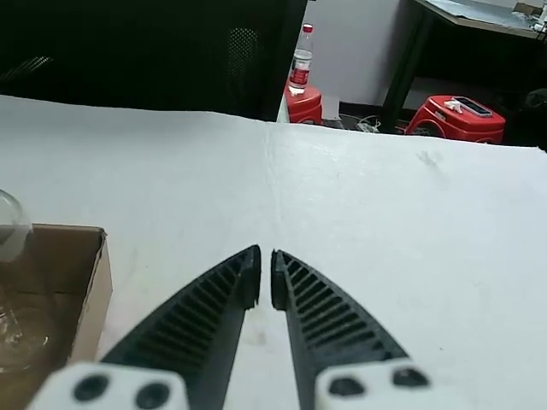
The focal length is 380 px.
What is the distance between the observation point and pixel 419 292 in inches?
11.14

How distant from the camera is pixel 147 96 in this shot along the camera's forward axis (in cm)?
51.2

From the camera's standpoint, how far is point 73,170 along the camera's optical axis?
32.8 cm

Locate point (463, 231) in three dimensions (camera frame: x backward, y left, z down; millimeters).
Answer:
(-352, -165, 24)

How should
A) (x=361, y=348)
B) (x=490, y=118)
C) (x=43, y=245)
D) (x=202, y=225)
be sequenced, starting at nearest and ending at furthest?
(x=361, y=348) → (x=43, y=245) → (x=202, y=225) → (x=490, y=118)

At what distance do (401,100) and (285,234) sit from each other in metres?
1.893

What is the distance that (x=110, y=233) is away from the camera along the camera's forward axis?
0.278 metres

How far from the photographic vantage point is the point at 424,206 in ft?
1.232

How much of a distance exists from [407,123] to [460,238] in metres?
1.915

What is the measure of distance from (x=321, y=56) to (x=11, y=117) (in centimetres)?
182.8

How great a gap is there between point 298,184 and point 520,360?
21.8 centimetres

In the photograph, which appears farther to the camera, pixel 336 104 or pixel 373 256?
pixel 336 104

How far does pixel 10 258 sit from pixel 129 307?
3.43 inches

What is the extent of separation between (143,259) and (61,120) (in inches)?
8.33

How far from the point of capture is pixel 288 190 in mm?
358

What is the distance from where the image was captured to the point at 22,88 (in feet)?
1.617

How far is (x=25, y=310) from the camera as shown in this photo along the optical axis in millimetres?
208

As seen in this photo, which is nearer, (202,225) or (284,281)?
(284,281)

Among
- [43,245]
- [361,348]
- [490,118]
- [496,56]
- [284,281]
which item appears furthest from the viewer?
[496,56]

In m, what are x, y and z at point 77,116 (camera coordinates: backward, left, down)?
(-0.396, 0.210, -0.091)

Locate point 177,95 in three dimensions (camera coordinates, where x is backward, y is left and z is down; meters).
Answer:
(-0.519, 0.141, -0.148)

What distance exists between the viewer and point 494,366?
24.2 centimetres

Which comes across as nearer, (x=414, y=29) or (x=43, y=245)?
(x=43, y=245)
